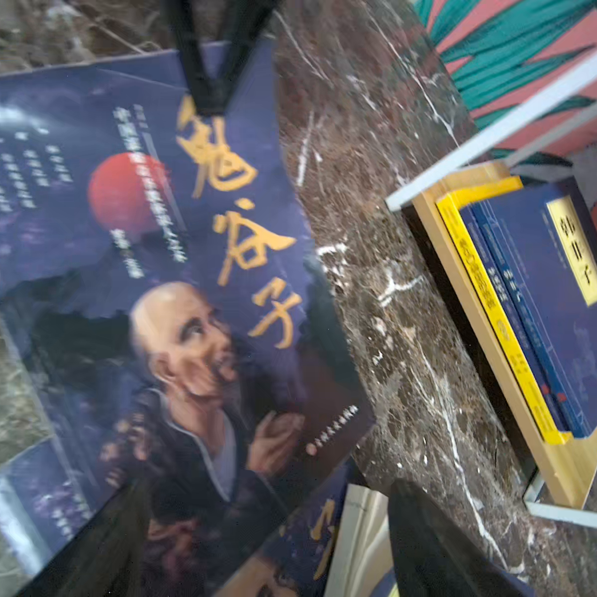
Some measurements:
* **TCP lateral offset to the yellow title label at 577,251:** Right: 29 centimeters
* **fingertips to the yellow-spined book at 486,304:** 27 centimeters
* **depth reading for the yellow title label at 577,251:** 30 centimeters
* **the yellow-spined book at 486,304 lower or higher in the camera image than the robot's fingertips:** Higher
